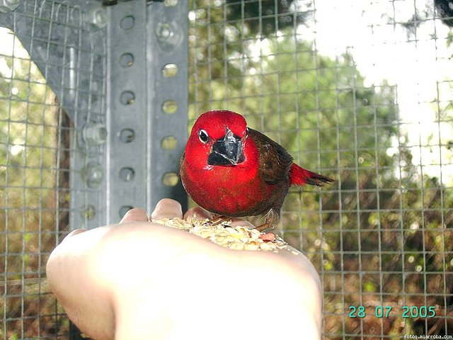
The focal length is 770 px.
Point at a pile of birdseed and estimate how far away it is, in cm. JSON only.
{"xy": [228, 235], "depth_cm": 24.4}
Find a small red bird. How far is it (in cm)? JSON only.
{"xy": [239, 169], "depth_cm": 31.7}
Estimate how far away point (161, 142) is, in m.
0.304
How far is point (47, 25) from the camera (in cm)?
29.3
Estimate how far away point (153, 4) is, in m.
0.307
